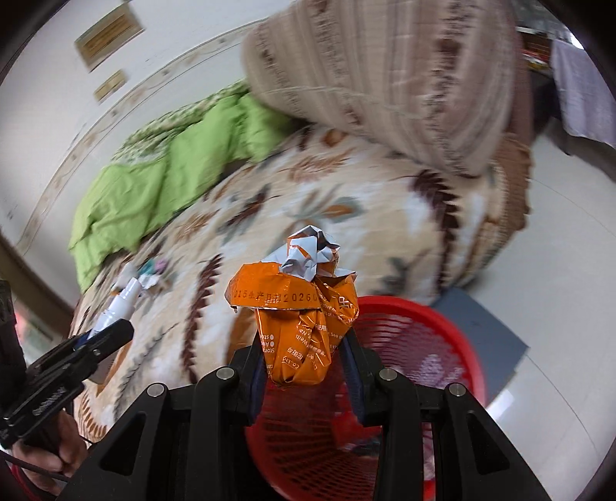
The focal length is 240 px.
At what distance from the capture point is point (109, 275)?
659 millimetres

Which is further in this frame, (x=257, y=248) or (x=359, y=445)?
(x=257, y=248)

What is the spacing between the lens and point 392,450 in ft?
0.145

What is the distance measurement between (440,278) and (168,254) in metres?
0.588

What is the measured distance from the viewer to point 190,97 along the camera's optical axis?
0.778 metres

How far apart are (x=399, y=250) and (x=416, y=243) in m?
0.025

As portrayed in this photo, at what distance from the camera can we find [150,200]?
665mm

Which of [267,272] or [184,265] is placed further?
[184,265]

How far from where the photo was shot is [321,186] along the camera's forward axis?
41.6 cm

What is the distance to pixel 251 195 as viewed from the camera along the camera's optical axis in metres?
0.517

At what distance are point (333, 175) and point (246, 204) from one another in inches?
7.93

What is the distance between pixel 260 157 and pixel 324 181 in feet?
1.058

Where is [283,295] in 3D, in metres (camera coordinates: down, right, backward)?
(0.012, -0.008, -0.093)

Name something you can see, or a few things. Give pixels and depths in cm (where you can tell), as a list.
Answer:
- red mesh basket [443,347]
- crumpled orange wrapper [298,328]: 9.4 cm

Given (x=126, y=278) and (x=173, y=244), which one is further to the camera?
(x=173, y=244)

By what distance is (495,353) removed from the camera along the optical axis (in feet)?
0.837

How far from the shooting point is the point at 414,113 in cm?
23.5

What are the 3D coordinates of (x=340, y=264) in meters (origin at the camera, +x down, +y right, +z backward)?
(-0.002, 0.044, -0.282)
